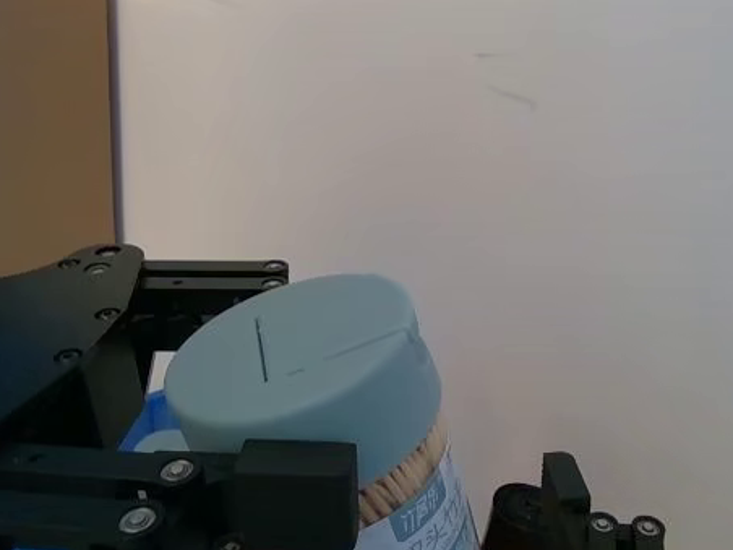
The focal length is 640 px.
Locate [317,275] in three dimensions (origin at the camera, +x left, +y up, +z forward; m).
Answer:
(0.045, 0.000, 0.588)

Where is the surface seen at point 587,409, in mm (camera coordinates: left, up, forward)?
(-147, -89, 414)

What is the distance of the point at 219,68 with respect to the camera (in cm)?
63.6

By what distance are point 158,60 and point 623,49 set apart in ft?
1.731

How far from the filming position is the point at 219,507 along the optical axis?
0.322 feet

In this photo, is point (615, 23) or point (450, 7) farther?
point (450, 7)

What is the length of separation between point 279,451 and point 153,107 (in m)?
0.719

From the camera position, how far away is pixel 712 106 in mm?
330

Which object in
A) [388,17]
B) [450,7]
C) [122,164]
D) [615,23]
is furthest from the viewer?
[122,164]

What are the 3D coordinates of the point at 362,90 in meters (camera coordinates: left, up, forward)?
(0.003, 0.146, 0.508)

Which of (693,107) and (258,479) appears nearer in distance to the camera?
(258,479)

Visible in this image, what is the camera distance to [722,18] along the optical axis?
31.9cm

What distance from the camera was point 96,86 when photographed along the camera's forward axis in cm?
76.8

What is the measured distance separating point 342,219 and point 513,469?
0.245m

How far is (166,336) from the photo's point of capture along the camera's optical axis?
0.161m

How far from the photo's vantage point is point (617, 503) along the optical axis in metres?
0.410

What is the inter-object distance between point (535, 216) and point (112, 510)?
1.197 ft

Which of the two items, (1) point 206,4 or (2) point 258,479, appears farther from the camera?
(1) point 206,4

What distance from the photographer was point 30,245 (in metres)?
0.771

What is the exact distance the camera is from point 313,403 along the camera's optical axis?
0.099 meters

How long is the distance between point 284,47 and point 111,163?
0.361m

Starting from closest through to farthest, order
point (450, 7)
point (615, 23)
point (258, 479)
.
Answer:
point (258, 479) → point (615, 23) → point (450, 7)

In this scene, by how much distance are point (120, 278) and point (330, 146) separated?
411 millimetres
